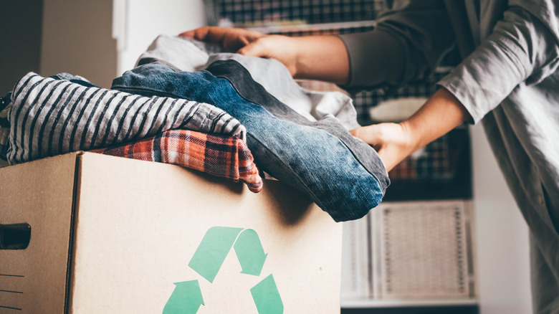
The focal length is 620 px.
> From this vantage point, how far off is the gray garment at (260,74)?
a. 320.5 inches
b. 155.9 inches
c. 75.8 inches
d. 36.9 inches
d. 36.9 inches
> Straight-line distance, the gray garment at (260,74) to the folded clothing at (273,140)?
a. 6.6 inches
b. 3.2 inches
a. 6.6 inches
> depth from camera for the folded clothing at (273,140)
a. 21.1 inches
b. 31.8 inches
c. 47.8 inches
b. 31.8 inches
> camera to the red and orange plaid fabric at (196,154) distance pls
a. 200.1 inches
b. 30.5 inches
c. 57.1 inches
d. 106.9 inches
b. 30.5 inches
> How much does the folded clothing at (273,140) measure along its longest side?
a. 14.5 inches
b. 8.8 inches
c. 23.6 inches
a. 14.5 inches
